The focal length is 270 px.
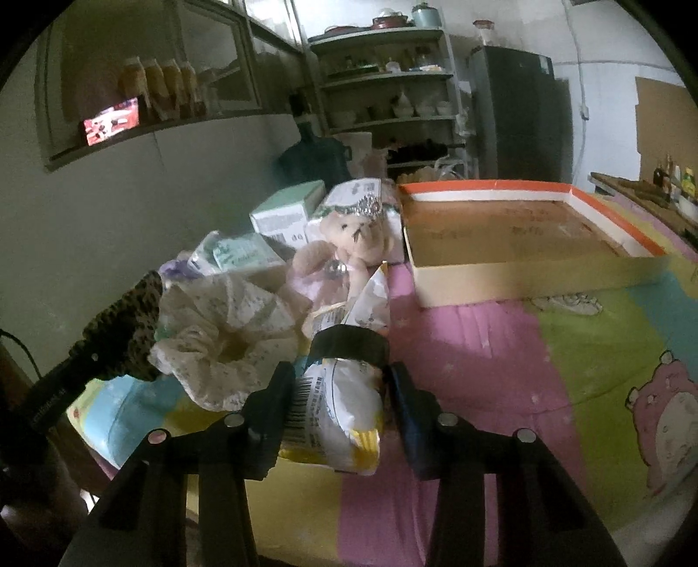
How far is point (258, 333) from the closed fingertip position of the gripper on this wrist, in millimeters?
70

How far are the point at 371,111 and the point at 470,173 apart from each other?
903 millimetres

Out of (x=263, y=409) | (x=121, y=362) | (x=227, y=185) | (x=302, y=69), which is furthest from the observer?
(x=302, y=69)

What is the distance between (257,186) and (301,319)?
0.758m

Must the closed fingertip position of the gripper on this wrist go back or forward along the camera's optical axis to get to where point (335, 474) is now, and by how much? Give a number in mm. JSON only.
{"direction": "back", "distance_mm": 20}

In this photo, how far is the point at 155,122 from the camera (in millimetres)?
354

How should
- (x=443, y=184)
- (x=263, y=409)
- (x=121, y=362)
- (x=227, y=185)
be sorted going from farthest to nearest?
(x=227, y=185) > (x=443, y=184) > (x=121, y=362) > (x=263, y=409)

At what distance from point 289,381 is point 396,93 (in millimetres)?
2202

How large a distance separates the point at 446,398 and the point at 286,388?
85 mm

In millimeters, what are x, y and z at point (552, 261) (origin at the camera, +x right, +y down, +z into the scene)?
(147, -26, 146)

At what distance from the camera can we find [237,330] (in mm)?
160

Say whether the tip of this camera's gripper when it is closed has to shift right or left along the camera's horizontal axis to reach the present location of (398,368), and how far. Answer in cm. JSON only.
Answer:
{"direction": "right", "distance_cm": 2.2}

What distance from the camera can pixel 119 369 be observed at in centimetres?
14.2

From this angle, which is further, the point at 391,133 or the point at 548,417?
the point at 391,133

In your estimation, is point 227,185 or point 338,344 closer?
point 338,344

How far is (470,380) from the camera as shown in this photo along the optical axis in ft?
0.437

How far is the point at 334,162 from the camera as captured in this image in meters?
0.928

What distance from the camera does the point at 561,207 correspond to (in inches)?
11.10

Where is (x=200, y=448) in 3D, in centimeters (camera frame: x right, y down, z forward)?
(-4.4, 4.6, 6.5)

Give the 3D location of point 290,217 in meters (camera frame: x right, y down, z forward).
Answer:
(-0.053, -0.081, 0.259)

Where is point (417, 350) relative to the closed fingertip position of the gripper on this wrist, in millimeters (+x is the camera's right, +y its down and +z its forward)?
(45, -5, 31)

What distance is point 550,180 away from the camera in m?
1.427

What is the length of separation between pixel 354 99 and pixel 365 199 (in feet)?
6.615

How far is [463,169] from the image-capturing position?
1.723m

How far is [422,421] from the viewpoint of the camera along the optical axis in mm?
76

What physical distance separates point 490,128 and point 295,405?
2.031 metres

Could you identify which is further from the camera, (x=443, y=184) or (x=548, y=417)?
(x=443, y=184)
